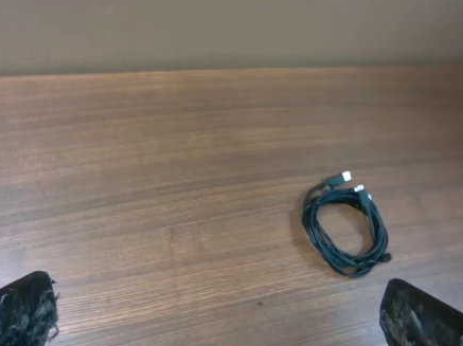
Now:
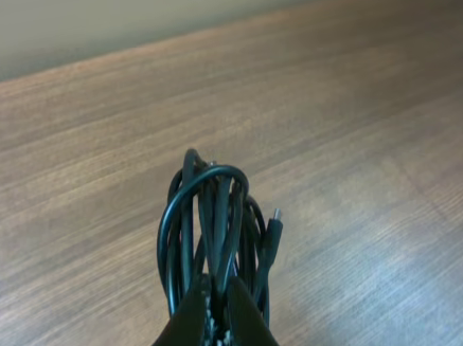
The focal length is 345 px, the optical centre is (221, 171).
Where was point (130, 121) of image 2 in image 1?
[295, 113]
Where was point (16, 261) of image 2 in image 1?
[224, 171]
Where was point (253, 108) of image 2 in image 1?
[375, 128]
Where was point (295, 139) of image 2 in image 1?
[399, 155]
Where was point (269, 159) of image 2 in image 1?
[380, 162]
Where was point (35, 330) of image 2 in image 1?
[232, 208]
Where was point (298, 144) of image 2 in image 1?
[401, 159]
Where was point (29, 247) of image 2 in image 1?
[231, 165]
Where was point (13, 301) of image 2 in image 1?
[222, 190]
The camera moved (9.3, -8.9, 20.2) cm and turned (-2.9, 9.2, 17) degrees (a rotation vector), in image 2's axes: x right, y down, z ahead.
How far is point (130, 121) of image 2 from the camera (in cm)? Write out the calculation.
In image 1: (295, 113)
Lens distortion: small
With the camera's turn undone = (295, 113) rotated by (2.9, -9.2, -17) degrees = (217, 85)
Disparity in x = 217 - 130 = 87 px
Pixels from centre = 217 - 221 = -4 px
Depth = (focal length · move right - pixels from centre · move ahead) / disparity = (345 · 9.3 - (-4) · 20.2) / 87 = (3208.5 - (-80.8)) / 87 = 3289.3 / 87 = 37.8 cm
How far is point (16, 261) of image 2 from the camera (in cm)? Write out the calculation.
In image 1: (224, 171)
Lens distortion: small
With the camera's turn undone = (224, 171) rotated by (2.9, -9.2, -17) degrees = (166, 161)
Disparity in x = 166 - 16 = 150 px
Pixels from centre = 166 - 221 = -55 px
Depth = (focal length · move right - pixels from centre · move ahead) / disparity = (345 · 9.3 - (-55) · 20.2) / 150 = (3208.5 - (-1111)) / 150 = 4319.5 / 150 = 28.8 cm
